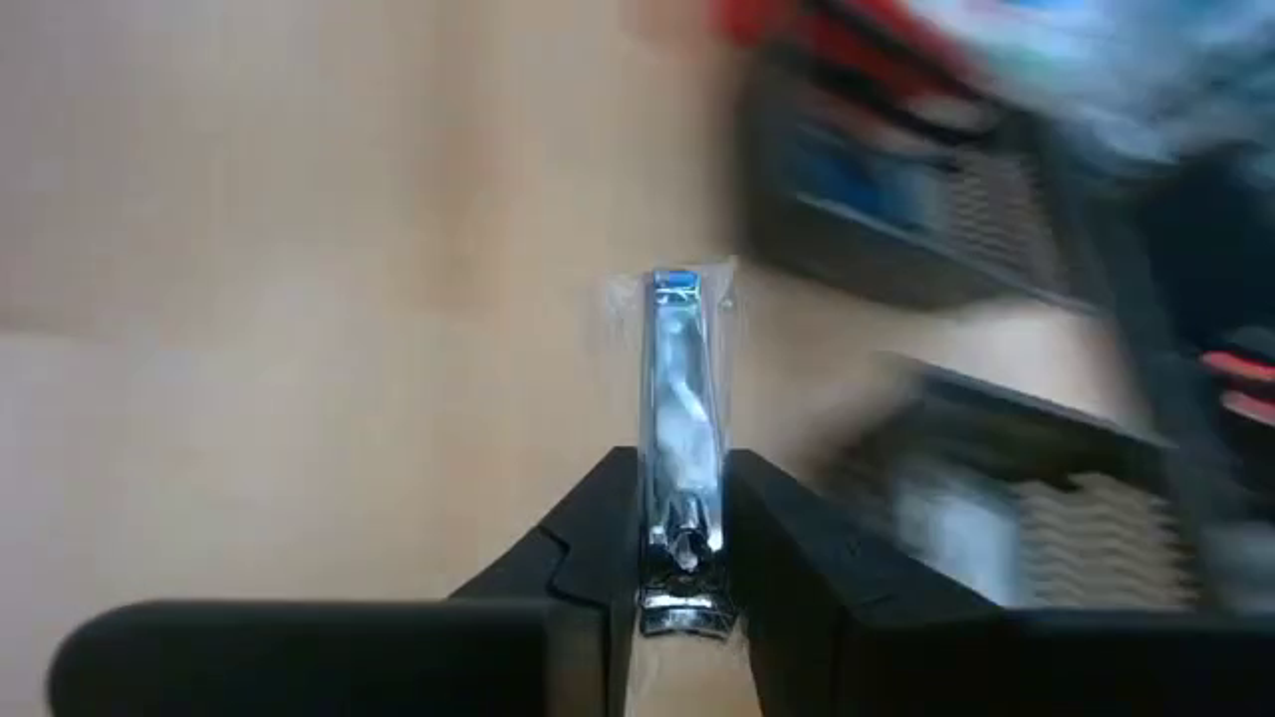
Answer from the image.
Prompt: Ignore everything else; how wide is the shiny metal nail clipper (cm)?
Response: about 1.2 centimetres

